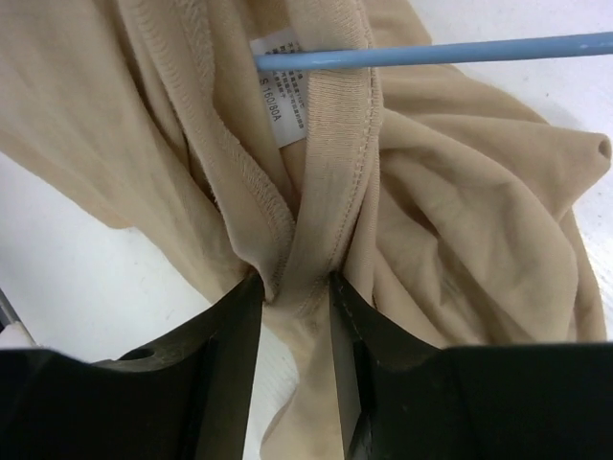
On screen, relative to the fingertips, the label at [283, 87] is higher.
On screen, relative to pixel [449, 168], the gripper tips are lower.
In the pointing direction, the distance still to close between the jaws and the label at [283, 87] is 3 cm.
